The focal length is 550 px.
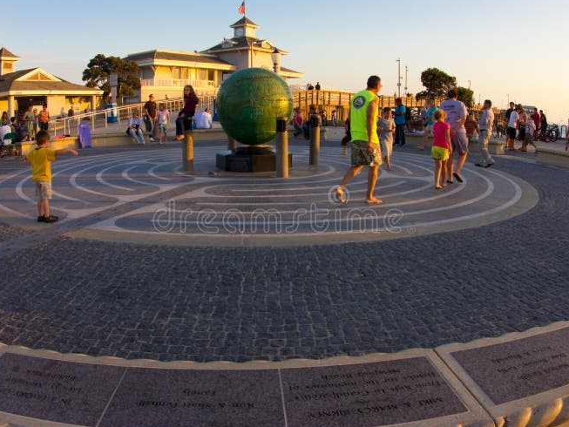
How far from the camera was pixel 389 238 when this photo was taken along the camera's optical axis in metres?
6.98

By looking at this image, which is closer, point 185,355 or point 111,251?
point 185,355

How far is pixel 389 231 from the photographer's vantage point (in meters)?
7.34

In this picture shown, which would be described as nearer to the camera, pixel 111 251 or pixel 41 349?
pixel 41 349

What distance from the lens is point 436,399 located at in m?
3.06

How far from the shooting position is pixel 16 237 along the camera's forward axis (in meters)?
7.02

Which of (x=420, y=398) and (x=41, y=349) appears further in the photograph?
(x=41, y=349)

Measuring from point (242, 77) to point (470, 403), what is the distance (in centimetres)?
1050

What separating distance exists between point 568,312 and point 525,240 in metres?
2.44

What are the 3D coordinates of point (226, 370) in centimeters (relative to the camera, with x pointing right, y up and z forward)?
(-35, -97, 338)

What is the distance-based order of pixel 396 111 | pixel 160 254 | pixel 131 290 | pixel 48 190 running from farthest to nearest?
pixel 396 111, pixel 48 190, pixel 160 254, pixel 131 290

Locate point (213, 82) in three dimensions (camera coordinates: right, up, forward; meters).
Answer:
(-6.78, 12.45, 51.94)

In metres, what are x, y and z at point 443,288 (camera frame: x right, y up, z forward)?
(1.51, -0.71, 5.21)

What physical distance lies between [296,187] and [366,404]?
7996 millimetres

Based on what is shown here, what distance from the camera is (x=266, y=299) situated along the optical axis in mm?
4937

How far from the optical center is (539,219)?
8184 mm

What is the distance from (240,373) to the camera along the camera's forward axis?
3.36 meters

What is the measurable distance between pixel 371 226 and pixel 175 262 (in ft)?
9.64

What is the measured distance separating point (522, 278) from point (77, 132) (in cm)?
2624

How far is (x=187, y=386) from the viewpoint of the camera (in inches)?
126

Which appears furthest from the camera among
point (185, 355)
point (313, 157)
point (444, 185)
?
point (313, 157)

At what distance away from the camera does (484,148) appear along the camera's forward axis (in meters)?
14.6

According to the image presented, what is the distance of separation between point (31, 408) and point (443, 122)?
29.4 feet
